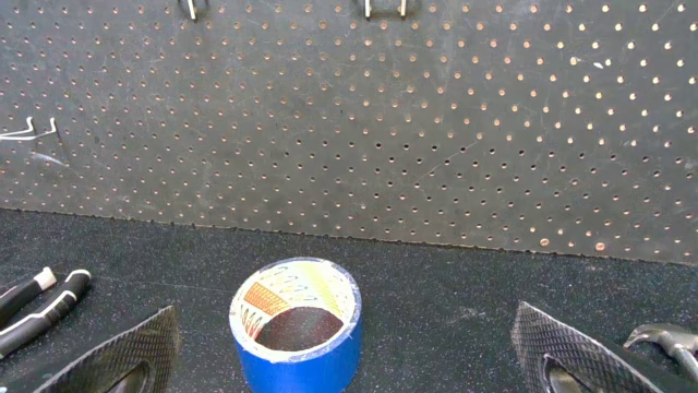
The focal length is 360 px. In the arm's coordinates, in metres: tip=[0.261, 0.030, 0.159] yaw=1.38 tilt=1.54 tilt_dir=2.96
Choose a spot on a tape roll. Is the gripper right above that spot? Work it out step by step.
Tape roll: pixel (300, 366)
Where the gripper would land: below the image
Offset right in the image ≈ -0.028 m
Offset up in the image ≈ 0.057 m
Image right, in the arm's axes = (cos(yaw), sin(yaw)) = (cos(1.38), sin(1.38)) = (0.190, 0.982)
Image up, in the arm's axes = (-sin(yaw), cos(yaw)) = (-0.982, 0.190)
Move = offset right × image right + offset up × image up = -0.028 × (0.190, 0.982) + 0.057 × (-0.982, 0.190) = (-0.061, -0.017) m
Goal = tip + move = (0.261, 0.030) + (-0.061, -0.017) = (0.200, 0.013) m
Distance to move = √((-0.061)² + (-0.017)²) = 0.063 m
Lined up (within 0.02 m)? 0.063 ≥ 0.02, so no
